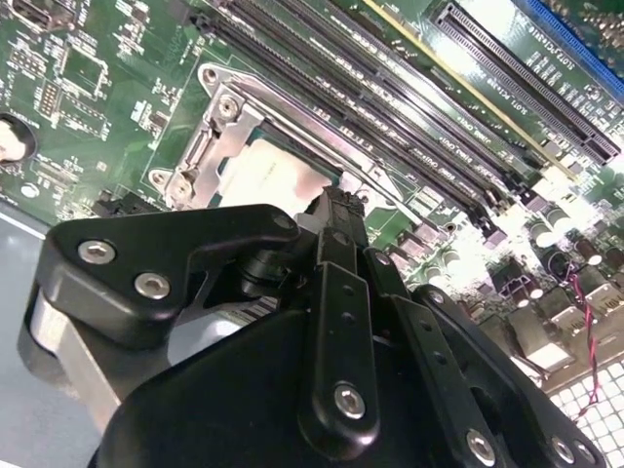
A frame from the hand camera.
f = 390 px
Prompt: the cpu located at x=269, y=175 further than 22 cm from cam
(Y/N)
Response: N

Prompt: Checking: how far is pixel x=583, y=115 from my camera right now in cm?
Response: I'd say 15.0 cm.

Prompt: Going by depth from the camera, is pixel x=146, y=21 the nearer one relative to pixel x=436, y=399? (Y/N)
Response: N

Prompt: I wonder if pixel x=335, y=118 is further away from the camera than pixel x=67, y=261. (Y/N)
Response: Y

